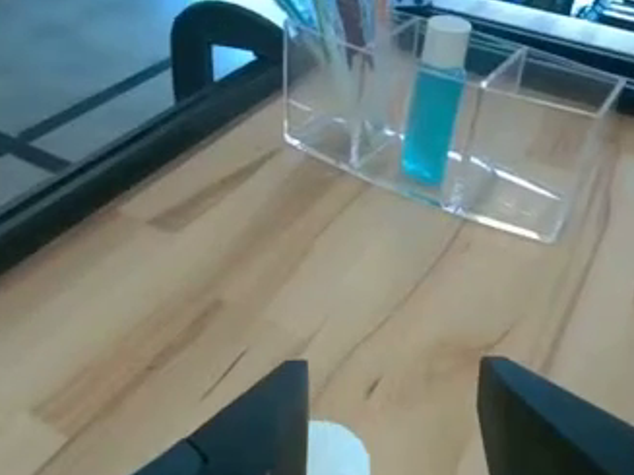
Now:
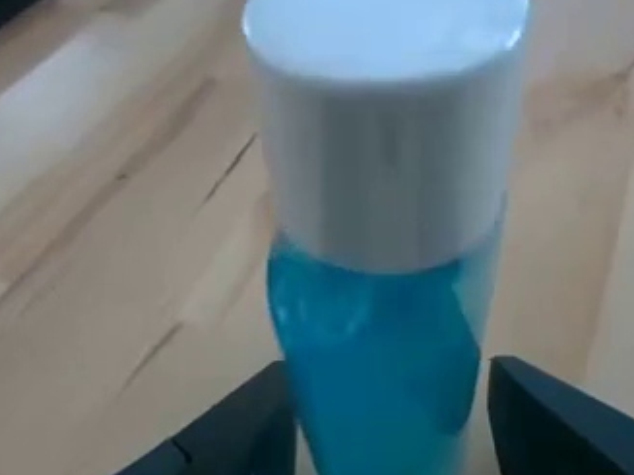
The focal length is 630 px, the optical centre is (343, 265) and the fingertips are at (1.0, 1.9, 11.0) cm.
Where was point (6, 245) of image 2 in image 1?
[67, 409]
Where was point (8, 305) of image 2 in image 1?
[63, 458]
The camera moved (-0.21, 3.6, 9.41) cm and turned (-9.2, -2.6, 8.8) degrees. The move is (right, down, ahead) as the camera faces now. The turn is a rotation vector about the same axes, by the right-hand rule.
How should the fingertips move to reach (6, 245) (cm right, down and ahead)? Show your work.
Same point in image 1: (67, 409)
Lens distortion: small
Corrected for the turn = (67, 409) rotated by (9.2, 2.6, -8.8) degrees = (124, 340)
Disparity in x = 124 - 6 = 118 px
Pixels from centre = 124 - 343 = -219 px
Depth = (focal length * move right - pixels from centre * move ahead) / disparity = (630 * (-0.21) - (-219) * 9.41) / 118 = (-132.3 - (-2060.79)) / 118 = 1928.49 / 118 = 16.3 cm
Right of the camera = (x - centre x) * depth / focal length = (6 - 343) * 16.3 / 630 = -8.7 cm
Down from the camera = (y - centre y) * depth / focal length = (245 - 265) * 16.3 / 630 = -0.5 cm
Offset = (right, down, depth) - fingertips = (-8.7, -0.5, 16.3) - (1.0, 1.9, 11.0) = (-9.7, -2.4, 5.3) cm
If I closed now, would that point be between the fingertips? no
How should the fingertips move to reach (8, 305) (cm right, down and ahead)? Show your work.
Same point in image 1: (63, 458)
Lens distortion: small
Corrected for the turn = (63, 458) rotated by (9.2, 2.6, -8.8) degrees = (130, 385)
Disparity in x = 130 - 8 = 122 px
Pixels from centre = 130 - 343 = -213 px
Depth = (focal length * move right - pixels from centre * move ahead) / disparity = (630 * (-0.21) - (-213) * 9.41) / 122 = (-132.3 - (-2004.33)) / 122 = 1872.03 / 122 = 15.3 cm
Right of the camera = (x - centre x) * depth / focal length = (8 - 343) * 15.3 / 630 = -8.1 cm
Down from the camera = (y - centre y) * depth / focal length = (305 - 265) * 15.3 / 630 = 1.0 cm
Offset = (right, down, depth) - fingertips = (-8.1, 1.0, 15.3) - (1.0, 1.9, 11.0) = (-9.1, -0.9, 4.3) cm
If I closed now, would that point be between the fingertips? no
